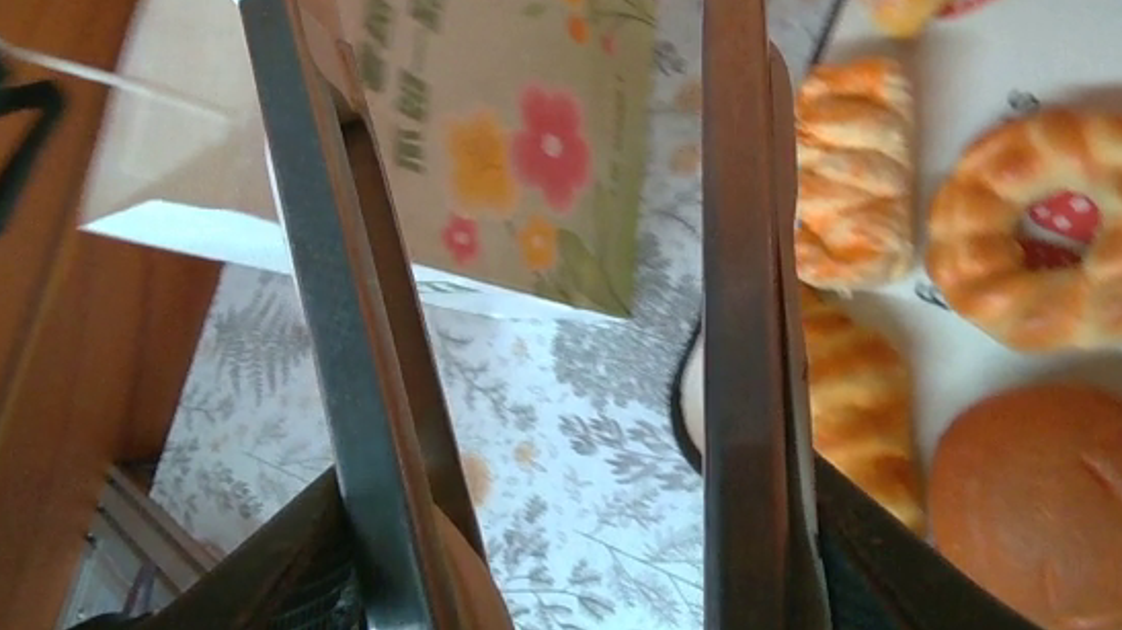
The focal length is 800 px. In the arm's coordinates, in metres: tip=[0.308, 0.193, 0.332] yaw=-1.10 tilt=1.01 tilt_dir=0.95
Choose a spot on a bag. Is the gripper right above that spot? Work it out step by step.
Bag: pixel (454, 68)
Where the gripper would land: (575, 486)
Gap right in the image ≈ -0.167 m
Gap up in the image ≈ 0.195 m
Image right, in the arm's axes = (cos(yaw), sin(yaw)) = (cos(-1.10), sin(-1.10)) = (0.454, -0.891)
Image up, in the arm's axes = (-sin(yaw), cos(yaw)) = (0.891, 0.454)
Move = gap right × image right + gap up × image up = -0.167 × (0.454, -0.891) + 0.195 × (0.891, 0.454) = (0.098, 0.237) m
New position = tip + move = (0.308, 0.193) + (0.098, 0.237) = (0.406, 0.430) m
Distance to move = √(0.098² + 0.237²) = 0.256 m
Lined up (within 0.02 m)? 0.256 ≥ 0.02, so no
